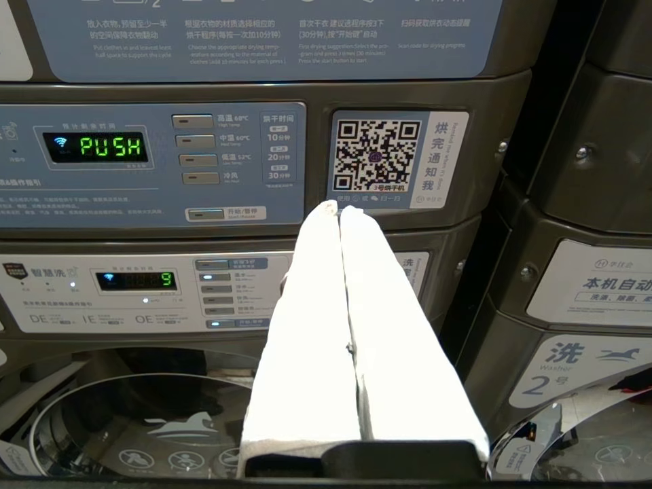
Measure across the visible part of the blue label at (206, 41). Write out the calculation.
True size ≈ 28.0 cm
Endpoints: (42, 41), (491, 41)
Apparent size = 491 - 42 = 449 px
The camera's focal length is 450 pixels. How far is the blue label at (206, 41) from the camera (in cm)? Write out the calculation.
Depth = focal length * true size / apparent size = 450 * 28.0 / 449 = 28.1 cm
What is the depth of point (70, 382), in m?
0.532
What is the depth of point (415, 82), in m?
0.302
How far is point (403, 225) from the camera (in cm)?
38.3
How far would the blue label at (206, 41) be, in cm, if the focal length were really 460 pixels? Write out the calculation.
Depth = focal length * true size / apparent size = 460 * 28.0 / 449 = 28.7 cm
